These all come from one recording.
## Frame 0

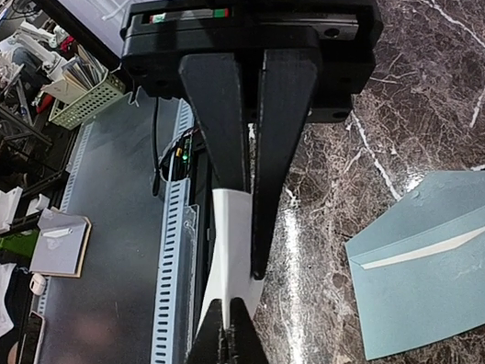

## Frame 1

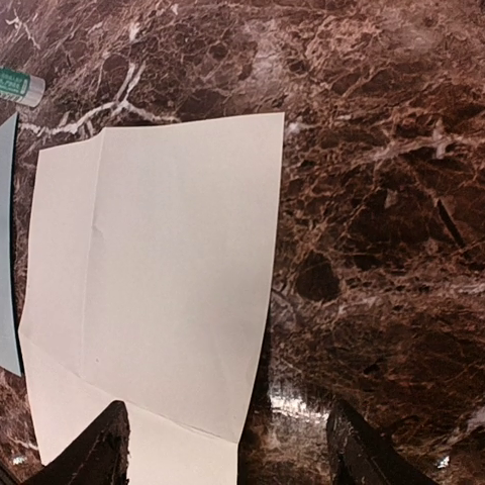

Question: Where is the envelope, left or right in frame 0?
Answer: right

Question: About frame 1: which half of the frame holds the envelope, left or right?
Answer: left

